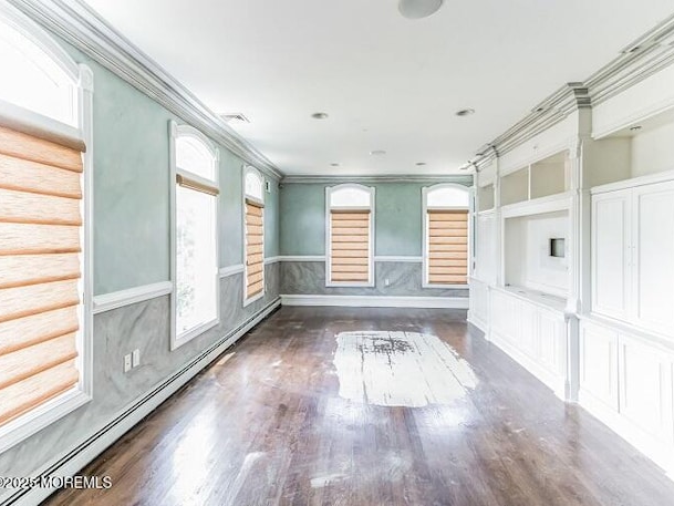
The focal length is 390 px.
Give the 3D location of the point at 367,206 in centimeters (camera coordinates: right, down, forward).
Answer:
(64, -95, 790)

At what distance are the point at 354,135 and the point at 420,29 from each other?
8.01 feet

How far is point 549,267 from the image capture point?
14.3ft

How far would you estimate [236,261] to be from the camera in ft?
17.1

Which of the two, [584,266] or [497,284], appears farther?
[497,284]

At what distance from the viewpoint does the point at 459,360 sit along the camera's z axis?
14.4 ft

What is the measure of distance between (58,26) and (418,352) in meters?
4.36

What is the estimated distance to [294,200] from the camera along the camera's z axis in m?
8.02

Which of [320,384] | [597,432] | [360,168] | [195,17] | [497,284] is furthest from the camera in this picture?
[360,168]

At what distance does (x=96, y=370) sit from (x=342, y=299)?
5.74 metres

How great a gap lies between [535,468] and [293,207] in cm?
648

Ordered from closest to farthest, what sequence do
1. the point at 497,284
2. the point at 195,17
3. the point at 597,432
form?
1. the point at 195,17
2. the point at 597,432
3. the point at 497,284

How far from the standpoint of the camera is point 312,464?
7.74 feet

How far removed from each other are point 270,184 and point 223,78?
407 centimetres

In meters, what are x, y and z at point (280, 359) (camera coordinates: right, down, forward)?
(-0.65, 1.22, 4.45)

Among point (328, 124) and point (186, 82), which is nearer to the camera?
point (186, 82)

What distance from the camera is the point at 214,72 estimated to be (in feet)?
10.0

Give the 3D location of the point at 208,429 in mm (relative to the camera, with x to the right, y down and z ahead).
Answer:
(-931, 1277, 2826)

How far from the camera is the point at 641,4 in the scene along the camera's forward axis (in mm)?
2120

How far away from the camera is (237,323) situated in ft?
17.3

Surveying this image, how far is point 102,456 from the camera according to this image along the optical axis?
245 cm

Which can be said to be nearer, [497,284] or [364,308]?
[497,284]

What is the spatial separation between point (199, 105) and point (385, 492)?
3515 millimetres
